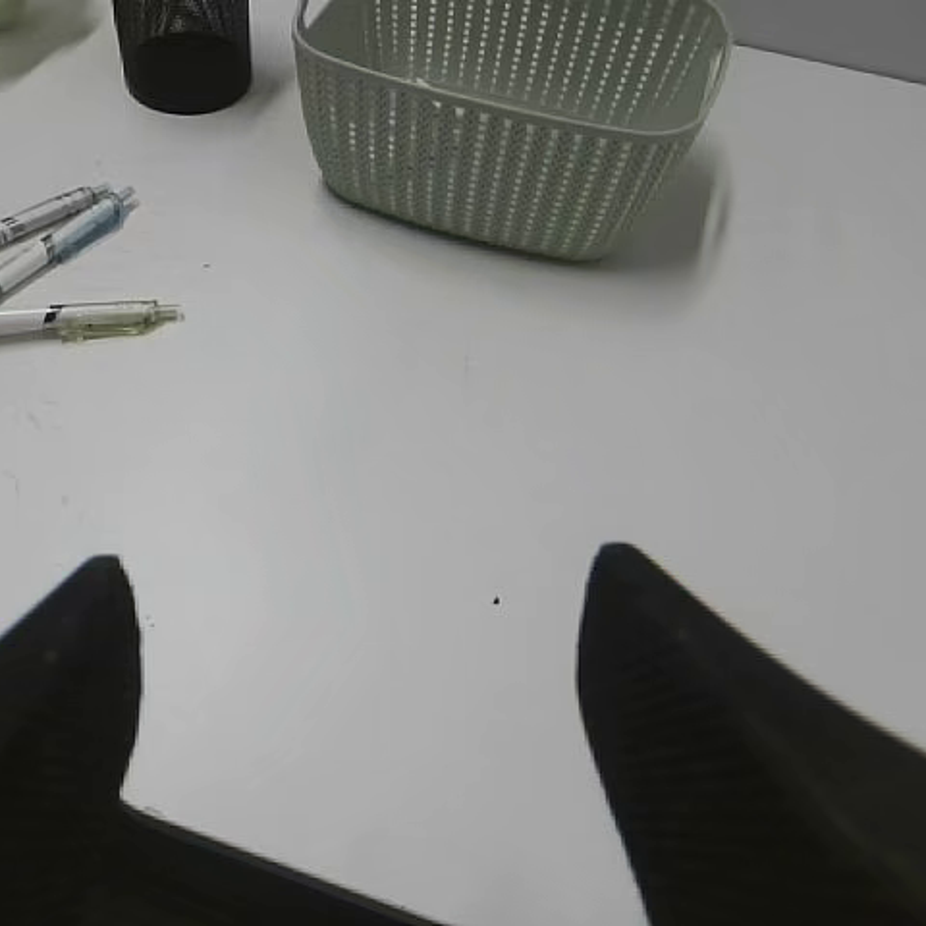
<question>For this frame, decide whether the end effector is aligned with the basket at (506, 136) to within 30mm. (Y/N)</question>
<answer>N</answer>
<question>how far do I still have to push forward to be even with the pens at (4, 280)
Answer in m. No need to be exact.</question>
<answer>around 0.35m</answer>
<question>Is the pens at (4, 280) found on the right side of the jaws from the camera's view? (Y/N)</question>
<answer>N</answer>
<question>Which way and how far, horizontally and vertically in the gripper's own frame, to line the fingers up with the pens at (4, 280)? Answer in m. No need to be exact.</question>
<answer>left by 0.17m / down by 0.05m</answer>
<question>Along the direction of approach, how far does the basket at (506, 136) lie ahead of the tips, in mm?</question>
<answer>around 350mm</answer>
